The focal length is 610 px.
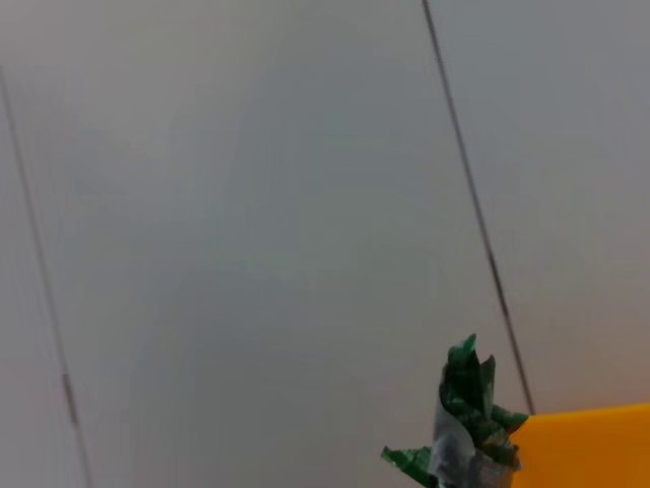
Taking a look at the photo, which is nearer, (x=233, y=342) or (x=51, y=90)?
(x=233, y=342)

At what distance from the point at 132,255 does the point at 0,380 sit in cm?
21.0

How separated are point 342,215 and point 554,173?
147 millimetres

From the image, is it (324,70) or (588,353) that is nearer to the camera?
(588,353)

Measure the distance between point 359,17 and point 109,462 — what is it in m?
0.43

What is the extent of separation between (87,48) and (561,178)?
1.342 ft

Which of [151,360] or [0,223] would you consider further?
[0,223]

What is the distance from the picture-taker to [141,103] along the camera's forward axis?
20.47 inches

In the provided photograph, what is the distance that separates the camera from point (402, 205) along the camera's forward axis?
432 millimetres

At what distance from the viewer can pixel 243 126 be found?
481mm

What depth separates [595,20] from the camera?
0.39 metres

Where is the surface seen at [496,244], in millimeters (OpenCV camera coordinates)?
(109, -1, 409)

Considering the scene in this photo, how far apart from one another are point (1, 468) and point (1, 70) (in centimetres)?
38.7

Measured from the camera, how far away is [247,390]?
0.49 metres

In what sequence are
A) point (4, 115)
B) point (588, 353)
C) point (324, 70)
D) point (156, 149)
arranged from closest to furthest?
point (588, 353)
point (324, 70)
point (156, 149)
point (4, 115)

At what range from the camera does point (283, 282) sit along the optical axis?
1.548 ft

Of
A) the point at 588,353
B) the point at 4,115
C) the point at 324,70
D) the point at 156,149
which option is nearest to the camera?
the point at 588,353

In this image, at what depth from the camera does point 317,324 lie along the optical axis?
1.516 ft

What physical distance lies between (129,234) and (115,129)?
91 millimetres

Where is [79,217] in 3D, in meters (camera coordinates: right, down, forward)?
(-0.225, -0.025, 0.554)

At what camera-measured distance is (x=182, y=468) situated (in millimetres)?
518

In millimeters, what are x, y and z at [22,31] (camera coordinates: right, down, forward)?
(-286, -199, 575)

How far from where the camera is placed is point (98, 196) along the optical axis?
0.54 metres
